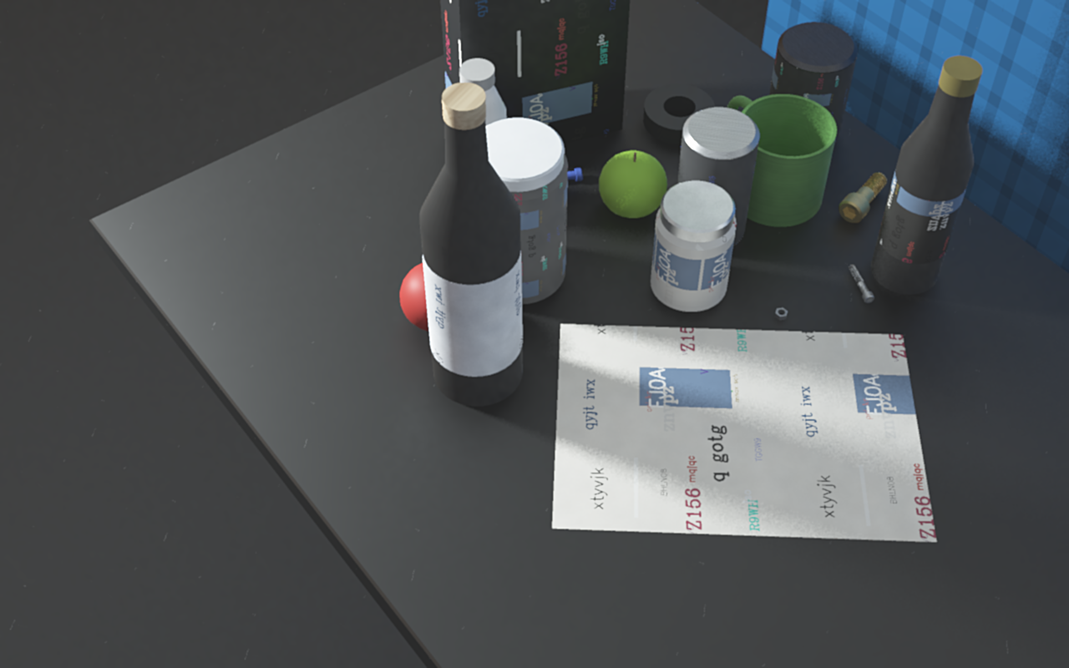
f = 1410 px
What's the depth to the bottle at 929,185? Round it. 1.2 meters, roughly.
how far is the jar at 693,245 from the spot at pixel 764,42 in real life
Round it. Straight line: 0.8 meters.
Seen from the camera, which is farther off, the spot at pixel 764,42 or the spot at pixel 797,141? The farther one is the spot at pixel 764,42.
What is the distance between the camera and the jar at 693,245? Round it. About 1.2 meters from the camera.
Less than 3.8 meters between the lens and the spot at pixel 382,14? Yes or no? Yes
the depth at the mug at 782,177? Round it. 1.3 meters from the camera.
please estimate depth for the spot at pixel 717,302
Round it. Looks like 1.2 meters.
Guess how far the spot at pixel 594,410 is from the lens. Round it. Somewhere near 1.2 meters.
